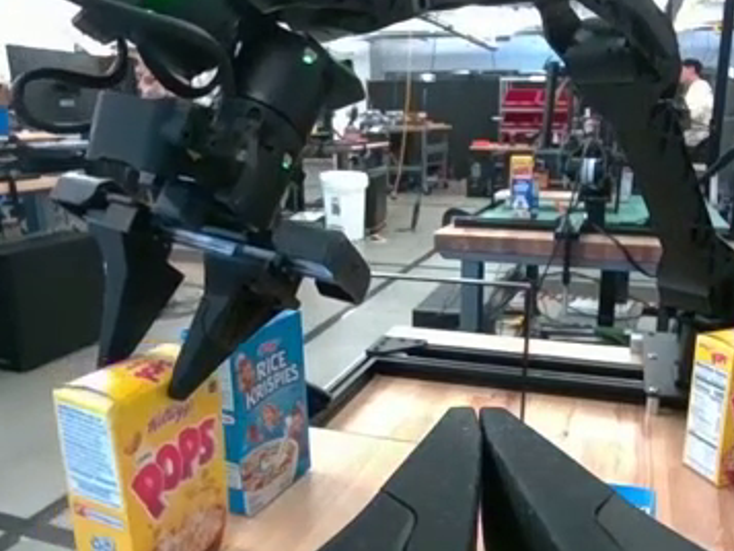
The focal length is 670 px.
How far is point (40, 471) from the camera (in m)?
2.38
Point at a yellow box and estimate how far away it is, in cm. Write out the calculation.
Pixel: (138, 438)
Opposite edges: (67, 470), (222, 450)
Size in pixels = √((222 - 67)² + (470 - 450)²) = 156 px
Actual size ≈ 8.1 cm
Depth = focal length × actual size / size in pixels = 670 × 8.1 / 156 = 34.8 cm
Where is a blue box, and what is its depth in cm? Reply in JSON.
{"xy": [262, 373], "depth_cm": 42.4}
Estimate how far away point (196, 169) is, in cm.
31.9
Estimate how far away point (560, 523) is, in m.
0.07
